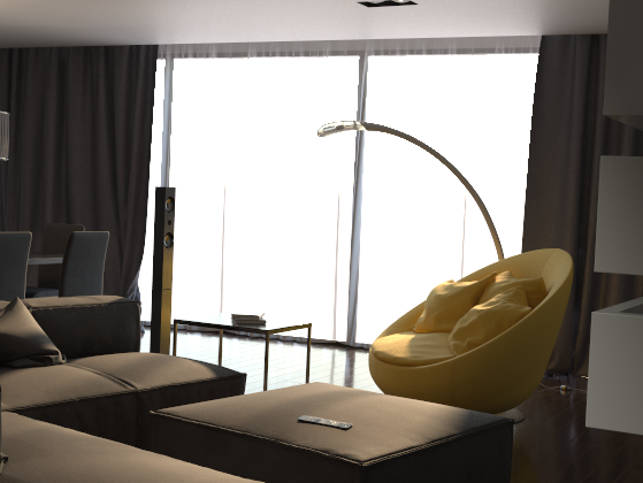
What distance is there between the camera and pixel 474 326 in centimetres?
559

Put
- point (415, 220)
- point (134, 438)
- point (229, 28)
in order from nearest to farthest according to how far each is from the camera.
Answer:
point (134, 438) < point (229, 28) < point (415, 220)

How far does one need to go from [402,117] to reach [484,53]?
841 millimetres

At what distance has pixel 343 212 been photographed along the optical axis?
335 inches

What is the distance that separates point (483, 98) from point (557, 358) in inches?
83.9

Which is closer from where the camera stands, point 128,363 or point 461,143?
point 128,363

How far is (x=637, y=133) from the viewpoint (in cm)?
725

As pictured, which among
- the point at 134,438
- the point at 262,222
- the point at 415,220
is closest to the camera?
the point at 134,438

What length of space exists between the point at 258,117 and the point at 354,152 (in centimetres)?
94

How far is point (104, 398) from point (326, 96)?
15.7 feet

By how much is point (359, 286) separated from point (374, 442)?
16.3 ft

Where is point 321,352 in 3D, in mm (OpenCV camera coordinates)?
(0, 900, 8201)

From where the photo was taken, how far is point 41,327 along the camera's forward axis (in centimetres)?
489

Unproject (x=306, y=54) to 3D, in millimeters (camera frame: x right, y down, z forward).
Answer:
(-125, -1597, 8658)

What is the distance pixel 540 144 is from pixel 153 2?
2.97 meters

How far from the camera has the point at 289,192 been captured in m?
8.67

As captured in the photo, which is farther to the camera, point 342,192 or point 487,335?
point 342,192

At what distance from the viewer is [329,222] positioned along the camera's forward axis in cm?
857

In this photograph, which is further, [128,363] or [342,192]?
[342,192]

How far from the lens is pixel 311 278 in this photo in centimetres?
868

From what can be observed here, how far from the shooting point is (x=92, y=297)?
5293mm

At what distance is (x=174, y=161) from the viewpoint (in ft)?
30.1

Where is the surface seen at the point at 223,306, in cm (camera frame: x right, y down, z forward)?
(-87, 58, 900)
